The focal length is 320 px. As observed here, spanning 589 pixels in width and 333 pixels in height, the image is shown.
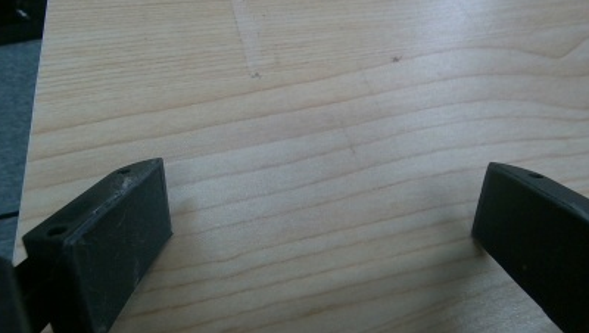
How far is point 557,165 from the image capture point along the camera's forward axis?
0.356 feet

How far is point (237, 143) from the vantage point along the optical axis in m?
0.110

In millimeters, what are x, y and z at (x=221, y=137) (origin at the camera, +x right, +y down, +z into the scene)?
(-25, -10, 111)

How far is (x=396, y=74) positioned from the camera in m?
0.124

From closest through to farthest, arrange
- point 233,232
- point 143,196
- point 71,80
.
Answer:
point 143,196 → point 233,232 → point 71,80

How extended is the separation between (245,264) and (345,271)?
0.096 feet

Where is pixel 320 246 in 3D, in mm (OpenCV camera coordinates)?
(8, 24, 96)

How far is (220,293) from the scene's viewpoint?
0.090 metres

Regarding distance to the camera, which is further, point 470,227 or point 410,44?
point 410,44

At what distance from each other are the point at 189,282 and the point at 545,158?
4.85 inches

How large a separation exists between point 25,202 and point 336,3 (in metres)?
0.139

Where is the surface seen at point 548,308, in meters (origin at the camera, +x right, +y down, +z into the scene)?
(0.049, 0.027, 0.062)

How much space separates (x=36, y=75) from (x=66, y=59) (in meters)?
1.059

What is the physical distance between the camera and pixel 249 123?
114 mm

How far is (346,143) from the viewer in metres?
0.111

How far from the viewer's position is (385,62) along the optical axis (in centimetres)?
12.6

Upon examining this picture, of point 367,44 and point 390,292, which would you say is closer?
point 390,292

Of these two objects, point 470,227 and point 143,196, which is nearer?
point 143,196

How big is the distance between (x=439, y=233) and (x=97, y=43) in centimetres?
14.7

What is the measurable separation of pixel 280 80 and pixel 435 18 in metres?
0.075

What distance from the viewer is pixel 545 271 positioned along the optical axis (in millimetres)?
62

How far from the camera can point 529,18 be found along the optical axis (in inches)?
5.42

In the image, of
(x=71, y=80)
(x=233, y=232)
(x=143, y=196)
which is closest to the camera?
(x=143, y=196)
